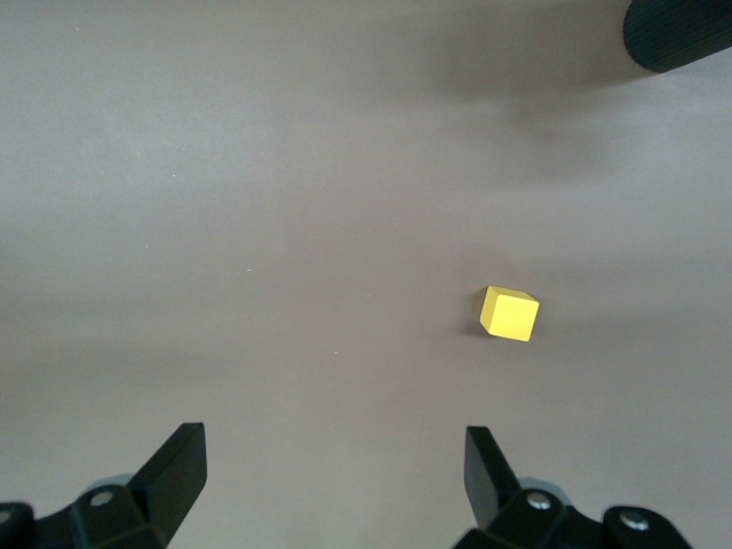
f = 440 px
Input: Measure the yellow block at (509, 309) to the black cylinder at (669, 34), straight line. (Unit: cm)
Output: 31.1 centimeters
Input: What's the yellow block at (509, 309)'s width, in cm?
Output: 6.2 centimeters
